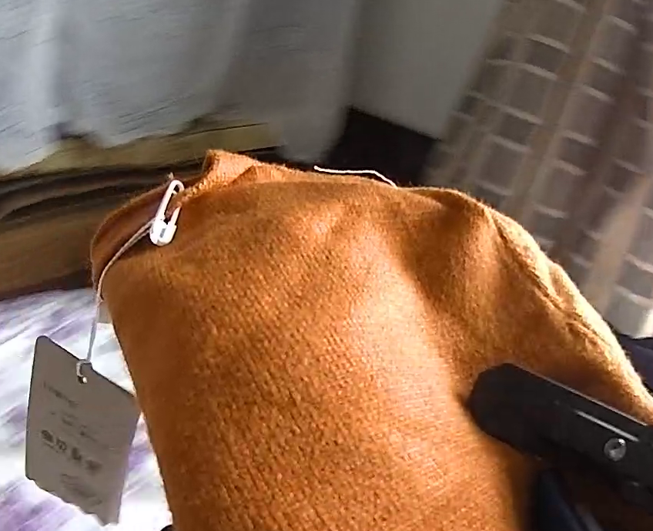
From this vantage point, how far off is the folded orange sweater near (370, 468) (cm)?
8.6
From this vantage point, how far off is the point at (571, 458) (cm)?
8.8
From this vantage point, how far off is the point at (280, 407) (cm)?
9.2
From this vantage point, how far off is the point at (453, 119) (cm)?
61.9
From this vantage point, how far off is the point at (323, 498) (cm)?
8.0
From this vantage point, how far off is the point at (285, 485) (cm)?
8.1
